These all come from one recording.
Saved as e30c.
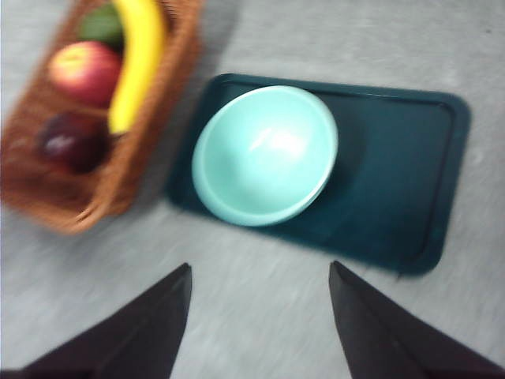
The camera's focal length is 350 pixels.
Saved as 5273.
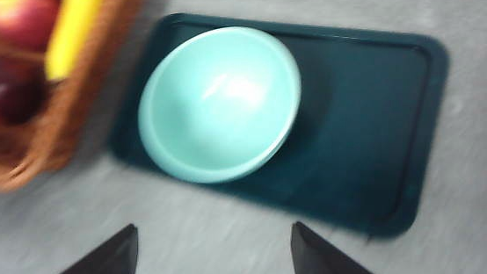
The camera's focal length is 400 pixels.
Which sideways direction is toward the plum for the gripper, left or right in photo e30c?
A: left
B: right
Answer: A: left
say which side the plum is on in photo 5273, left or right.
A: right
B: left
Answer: B: left
